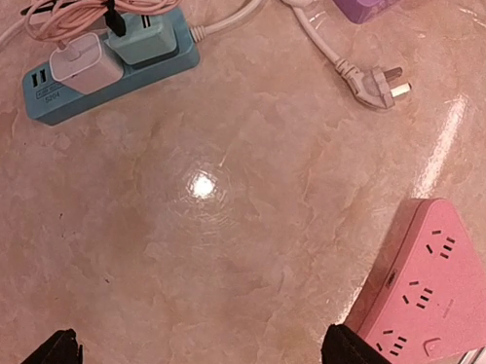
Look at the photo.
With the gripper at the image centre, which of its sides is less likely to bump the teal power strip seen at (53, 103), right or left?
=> Right
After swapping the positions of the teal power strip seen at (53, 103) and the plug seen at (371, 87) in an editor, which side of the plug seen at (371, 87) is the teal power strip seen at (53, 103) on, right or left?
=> Right
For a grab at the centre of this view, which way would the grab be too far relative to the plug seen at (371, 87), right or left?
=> Left
